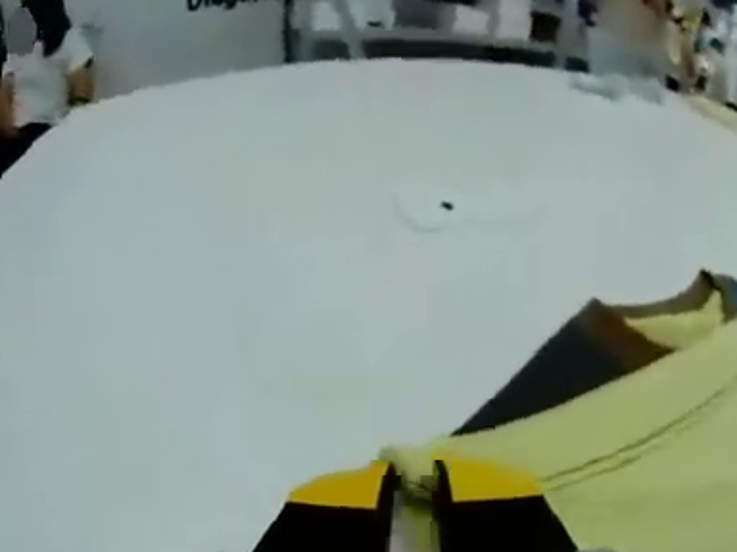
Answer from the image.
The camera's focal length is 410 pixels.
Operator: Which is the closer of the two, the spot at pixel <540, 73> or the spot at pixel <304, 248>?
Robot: The spot at pixel <304, 248>.
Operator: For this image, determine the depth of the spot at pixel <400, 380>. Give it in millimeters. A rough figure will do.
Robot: Roughly 166 mm.
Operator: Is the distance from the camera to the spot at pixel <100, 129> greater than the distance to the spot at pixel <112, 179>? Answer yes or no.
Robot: Yes.
